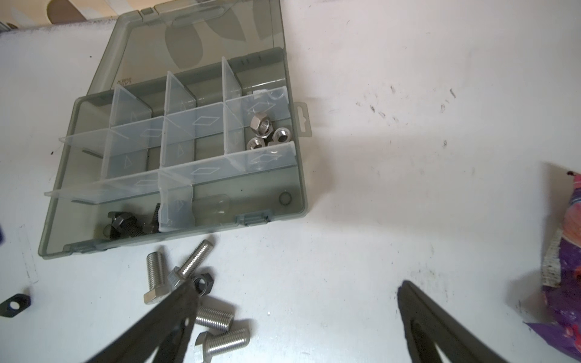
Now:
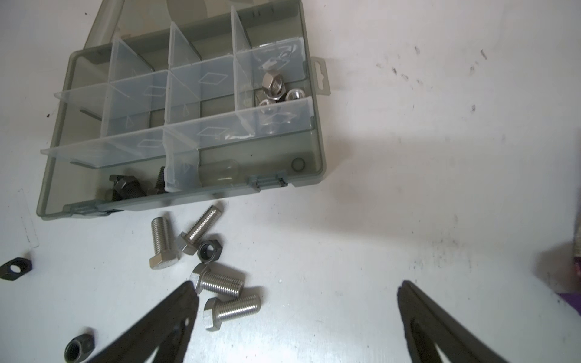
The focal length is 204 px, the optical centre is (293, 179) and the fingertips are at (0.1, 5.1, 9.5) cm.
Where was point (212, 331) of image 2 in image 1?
out of view
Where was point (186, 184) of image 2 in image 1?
[179, 222]
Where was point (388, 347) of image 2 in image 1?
out of view
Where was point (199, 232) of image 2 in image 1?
[191, 267]
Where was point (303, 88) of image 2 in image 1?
[288, 126]
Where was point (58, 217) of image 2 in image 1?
[58, 256]
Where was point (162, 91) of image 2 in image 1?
[158, 132]
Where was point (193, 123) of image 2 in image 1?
[187, 166]
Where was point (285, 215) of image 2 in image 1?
[273, 247]
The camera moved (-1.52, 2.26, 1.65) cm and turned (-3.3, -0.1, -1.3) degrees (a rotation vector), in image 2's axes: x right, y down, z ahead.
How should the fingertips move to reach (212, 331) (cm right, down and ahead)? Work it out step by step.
Same point in image 1: out of view, so can't triangulate
Depth ≈ 19.2 cm
Right of the camera ≈ -7.7 cm
Down from the camera ≈ 13.4 cm
Offset = (right, down, depth) − fingertips = (-7.7, 13.4, 19.2) − (0.1, 5.1, 9.5) = (-7.8, 8.3, 9.7) cm
Would the fingertips close on that exact spot? no
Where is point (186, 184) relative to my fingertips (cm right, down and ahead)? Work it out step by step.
Same point in image 1: (179, 222)
Lens distortion: small, but non-square pixels can throw off triangulation
Depth ≈ 21.5 cm
Right of the camera = (x − centre x) × depth / focal length = (186 − 293) × 21.5 / 204 = -11.3 cm
Down from the camera = (y − centre y) × depth / focal length = (184 − 179) × 21.5 / 204 = 0.5 cm
Offset = (right, down, depth) − fingertips = (-11.3, 0.5, 21.5) − (0.1, 5.1, 9.5) = (-11.4, -4.6, 12.0) cm
Would the fingertips close on that exact spot? no
